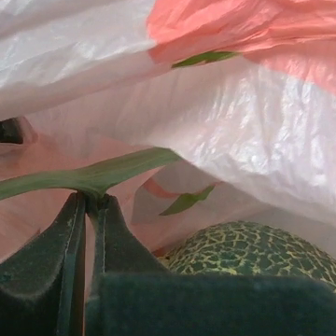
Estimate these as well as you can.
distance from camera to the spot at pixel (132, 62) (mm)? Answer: 82 millimetres
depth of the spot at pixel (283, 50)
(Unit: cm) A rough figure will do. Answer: 10 centimetres
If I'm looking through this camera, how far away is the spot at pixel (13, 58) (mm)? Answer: 76 millimetres
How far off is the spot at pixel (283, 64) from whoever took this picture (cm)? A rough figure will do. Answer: 10 centimetres
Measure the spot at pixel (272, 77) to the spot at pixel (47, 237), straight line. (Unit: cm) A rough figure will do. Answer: 7 centimetres
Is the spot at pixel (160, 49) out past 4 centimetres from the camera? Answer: yes
